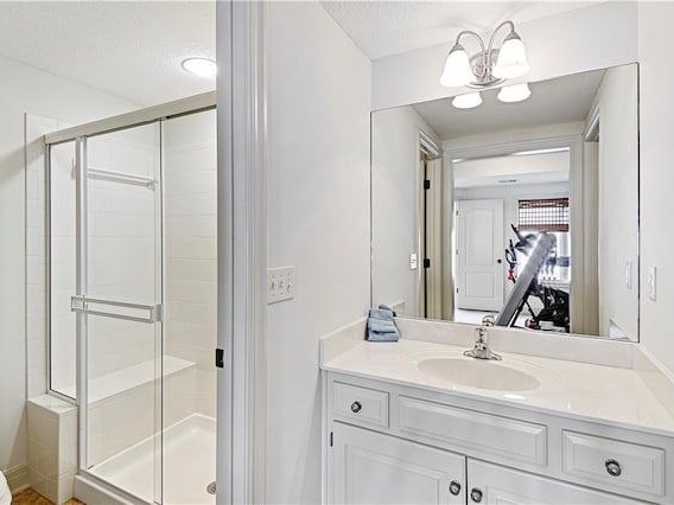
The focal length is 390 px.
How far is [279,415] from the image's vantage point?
50.1 inches

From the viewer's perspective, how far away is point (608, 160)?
5.16 ft

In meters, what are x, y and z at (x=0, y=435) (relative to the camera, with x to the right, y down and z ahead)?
(-1.72, 0.94, 1.93)

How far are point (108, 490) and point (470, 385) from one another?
5.95 ft

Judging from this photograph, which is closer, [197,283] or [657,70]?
[657,70]

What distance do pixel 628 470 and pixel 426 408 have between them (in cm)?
53

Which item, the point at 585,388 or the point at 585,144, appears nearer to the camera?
the point at 585,388

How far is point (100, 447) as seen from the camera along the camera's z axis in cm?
203

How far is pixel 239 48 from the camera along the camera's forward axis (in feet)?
3.78

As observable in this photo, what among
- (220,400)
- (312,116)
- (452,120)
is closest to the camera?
(220,400)

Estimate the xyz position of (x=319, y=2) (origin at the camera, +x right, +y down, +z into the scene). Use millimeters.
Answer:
(-67, -956, 1489)

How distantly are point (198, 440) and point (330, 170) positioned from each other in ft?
6.12

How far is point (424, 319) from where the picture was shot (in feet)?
6.18

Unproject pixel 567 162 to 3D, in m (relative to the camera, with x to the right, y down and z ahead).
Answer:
(0.96, -0.37, 1.66)

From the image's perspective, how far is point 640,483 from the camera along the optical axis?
3.37 ft

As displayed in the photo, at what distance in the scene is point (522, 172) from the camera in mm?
1737

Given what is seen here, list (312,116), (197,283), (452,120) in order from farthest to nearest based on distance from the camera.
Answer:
(197,283) → (452,120) → (312,116)

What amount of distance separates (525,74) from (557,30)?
0.19m

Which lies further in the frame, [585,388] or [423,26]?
[423,26]

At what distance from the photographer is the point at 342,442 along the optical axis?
144cm

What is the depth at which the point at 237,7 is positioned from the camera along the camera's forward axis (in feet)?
3.77

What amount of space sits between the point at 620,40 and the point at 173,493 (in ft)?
9.21

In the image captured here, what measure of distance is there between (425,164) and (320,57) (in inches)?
29.4
